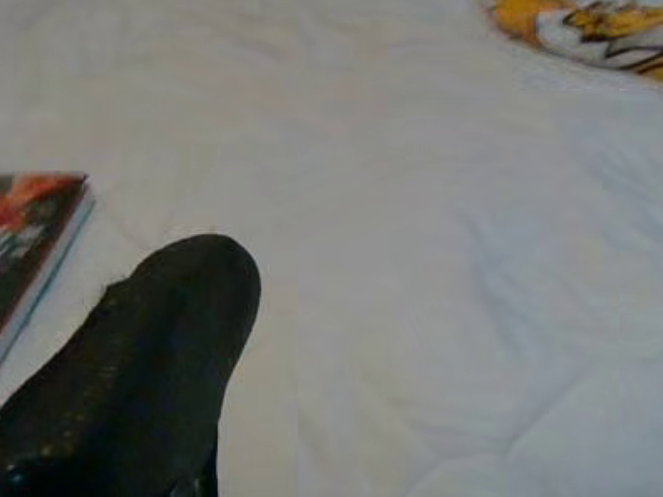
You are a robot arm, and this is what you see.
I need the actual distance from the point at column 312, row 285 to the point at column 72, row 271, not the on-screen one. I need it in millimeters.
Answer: 155 millimeters
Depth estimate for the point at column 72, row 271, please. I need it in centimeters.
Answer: 46.2 centimeters
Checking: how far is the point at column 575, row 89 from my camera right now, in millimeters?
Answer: 658 millimeters
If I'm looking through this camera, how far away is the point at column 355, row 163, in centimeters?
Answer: 55.8 centimeters
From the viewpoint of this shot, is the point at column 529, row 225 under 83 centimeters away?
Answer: Yes
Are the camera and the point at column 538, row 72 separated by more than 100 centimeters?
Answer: No
